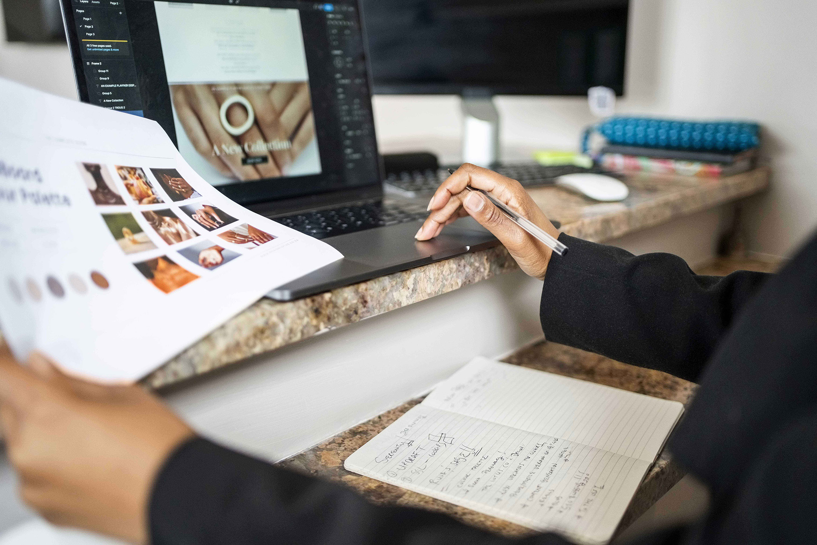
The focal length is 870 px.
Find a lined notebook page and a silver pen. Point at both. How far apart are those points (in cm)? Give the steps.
Lined notebook page: at (561, 407), depth ≈ 79.7 cm
Silver pen: at (524, 222), depth ≈ 77.3 cm
Gap in the image plane ≈ 17.3 cm
Depth gap = 79.7 - 77.3 = 2.4 cm
Total distance = √(gap in the image plane² + depth gap²) = √(17.3² + 2.4²) = 17.5 cm
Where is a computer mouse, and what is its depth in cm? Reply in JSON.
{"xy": [595, 185], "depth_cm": 104.5}
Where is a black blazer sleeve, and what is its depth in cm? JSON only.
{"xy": [640, 305], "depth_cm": 78.1}
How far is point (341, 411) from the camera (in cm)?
77.2
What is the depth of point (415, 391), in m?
0.838
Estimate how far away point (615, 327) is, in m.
0.786
